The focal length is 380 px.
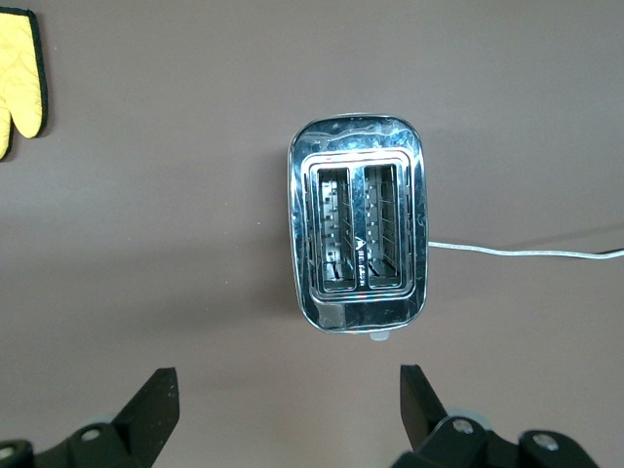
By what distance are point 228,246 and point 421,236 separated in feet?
1.04

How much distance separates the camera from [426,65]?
1.882 ft

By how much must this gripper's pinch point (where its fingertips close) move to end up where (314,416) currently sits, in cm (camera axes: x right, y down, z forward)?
(1.1, 25.3, 48.3)

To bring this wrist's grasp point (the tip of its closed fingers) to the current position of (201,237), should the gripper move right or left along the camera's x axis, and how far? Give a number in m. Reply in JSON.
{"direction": "left", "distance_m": 0.171}

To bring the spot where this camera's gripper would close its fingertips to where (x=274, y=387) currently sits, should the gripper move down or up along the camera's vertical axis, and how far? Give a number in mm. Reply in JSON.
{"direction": "down", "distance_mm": 199}

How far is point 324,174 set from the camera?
19.17 inches

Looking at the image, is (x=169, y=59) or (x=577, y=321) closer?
(x=169, y=59)

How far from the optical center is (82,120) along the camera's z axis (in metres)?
0.58

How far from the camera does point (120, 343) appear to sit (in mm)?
627

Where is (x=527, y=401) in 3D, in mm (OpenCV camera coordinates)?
(368, 285, 643)

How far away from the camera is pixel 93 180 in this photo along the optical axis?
594mm

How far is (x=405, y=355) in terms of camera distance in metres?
0.63

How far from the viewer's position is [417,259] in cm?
43.2

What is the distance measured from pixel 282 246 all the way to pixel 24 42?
0.49 meters

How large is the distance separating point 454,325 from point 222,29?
59.5 cm

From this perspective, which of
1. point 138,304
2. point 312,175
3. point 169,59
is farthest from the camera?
point 138,304

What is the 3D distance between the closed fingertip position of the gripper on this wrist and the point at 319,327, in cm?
28.1

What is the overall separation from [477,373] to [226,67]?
644 mm

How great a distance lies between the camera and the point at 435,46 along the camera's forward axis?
0.57 m

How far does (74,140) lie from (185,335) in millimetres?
357

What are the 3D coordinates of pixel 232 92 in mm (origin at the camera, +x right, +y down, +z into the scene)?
(-126, -221, 578)

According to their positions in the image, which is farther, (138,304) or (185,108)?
(138,304)

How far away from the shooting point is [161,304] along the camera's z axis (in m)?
0.62

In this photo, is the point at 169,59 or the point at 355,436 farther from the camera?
the point at 355,436

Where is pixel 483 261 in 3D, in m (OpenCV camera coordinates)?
(0.274, 0.043, 0.611)

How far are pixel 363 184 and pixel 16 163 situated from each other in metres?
0.56

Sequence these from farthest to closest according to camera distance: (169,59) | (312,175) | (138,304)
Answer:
(138,304)
(169,59)
(312,175)
